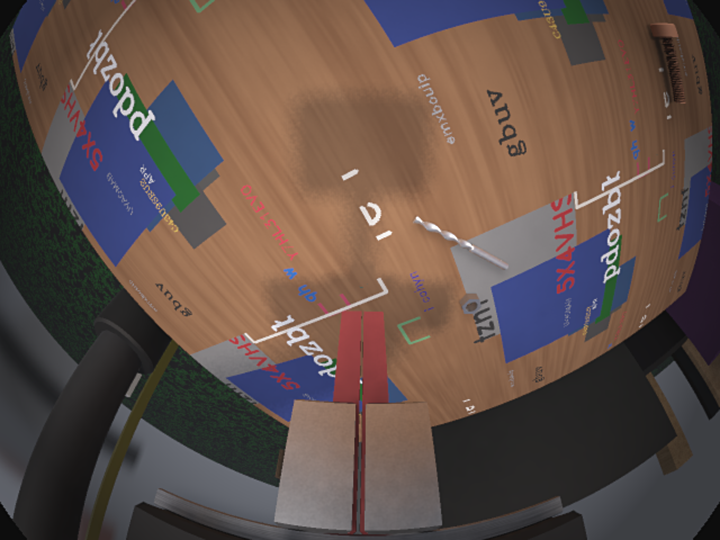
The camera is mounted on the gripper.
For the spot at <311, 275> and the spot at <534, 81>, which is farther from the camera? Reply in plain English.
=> Out of the spot at <311, 275> and the spot at <534, 81>, the one further from the camera is the spot at <311, 275>.
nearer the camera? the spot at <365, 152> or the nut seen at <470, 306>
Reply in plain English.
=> Of the spot at <365, 152> and the nut seen at <470, 306>, the one in front from the camera's view is the spot at <365, 152>.
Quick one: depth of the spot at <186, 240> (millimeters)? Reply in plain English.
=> The spot at <186, 240> appears at a camera distance of 150 mm.
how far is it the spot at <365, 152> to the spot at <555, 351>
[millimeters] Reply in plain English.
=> The distance from the spot at <365, 152> to the spot at <555, 351> is 257 mm.
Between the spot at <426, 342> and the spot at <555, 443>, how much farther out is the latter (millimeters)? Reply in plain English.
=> With the spot at <426, 342> set to zero depth, the spot at <555, 443> sits at 148 mm.
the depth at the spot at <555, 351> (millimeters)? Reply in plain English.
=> Seen from the camera, the spot at <555, 351> lies at a depth of 211 mm.
